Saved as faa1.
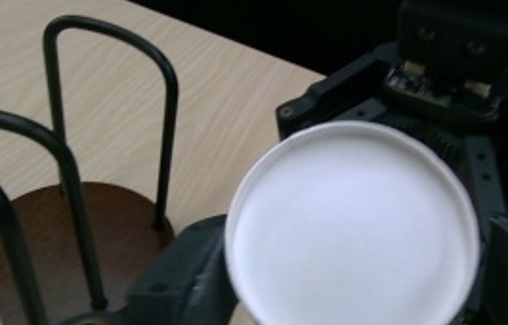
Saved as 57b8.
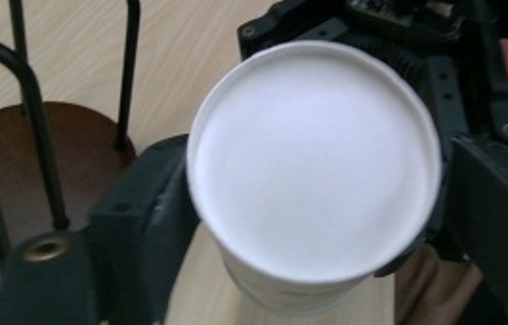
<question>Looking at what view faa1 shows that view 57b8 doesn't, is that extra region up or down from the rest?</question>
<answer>up</answer>
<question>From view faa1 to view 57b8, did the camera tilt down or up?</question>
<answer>down</answer>
